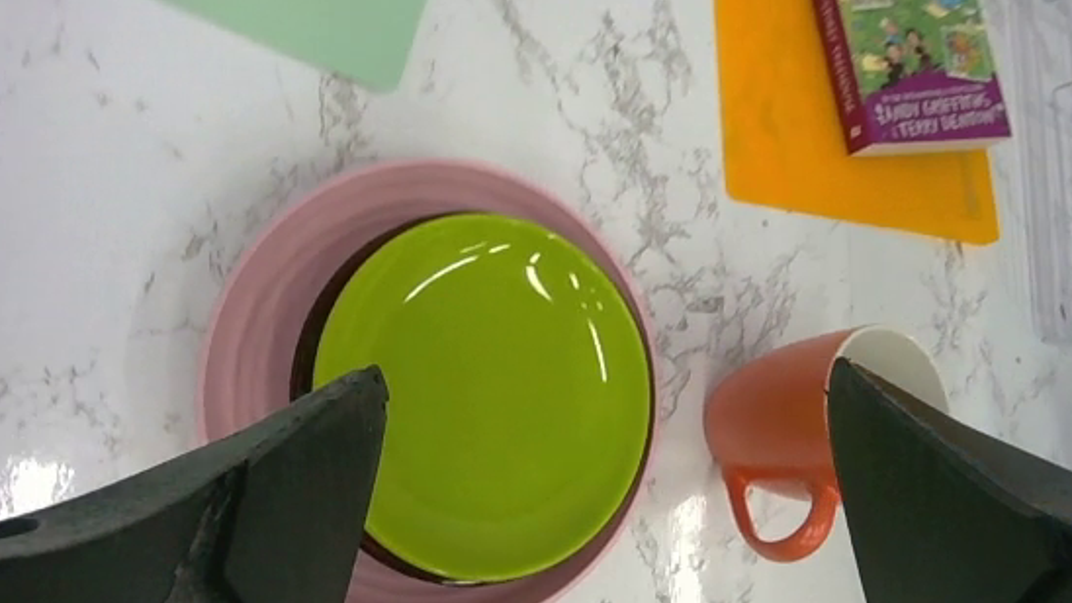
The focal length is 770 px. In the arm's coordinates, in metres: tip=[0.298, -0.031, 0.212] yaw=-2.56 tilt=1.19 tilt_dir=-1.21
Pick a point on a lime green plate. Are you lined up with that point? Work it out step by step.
Lime green plate: pixel (507, 345)
Going straight down, the gripper lands at: (370, 439)
Offset right in the image ≈ 0.053 m
Offset up in the image ≈ 0.041 m
Image right, in the arm's axes = (cos(yaw), sin(yaw)) = (cos(-2.56), sin(-2.56)) = (-0.836, -0.549)
Image up, in the arm's axes = (-sin(yaw), cos(yaw)) = (0.549, -0.836)
Move = offset right * image right + offset up * image up = 0.053 * (-0.836, -0.549) + 0.041 * (0.549, -0.836) = (-0.022, -0.063) m
New position = tip + move = (0.298, -0.031) + (-0.022, -0.063) = (0.276, -0.094) m
Length of the move = sqrt((-0.022)^2 + (-0.063)^2) = 0.067 m
Lined up (within 0.02 m)? 0.067 >= 0.02, so no
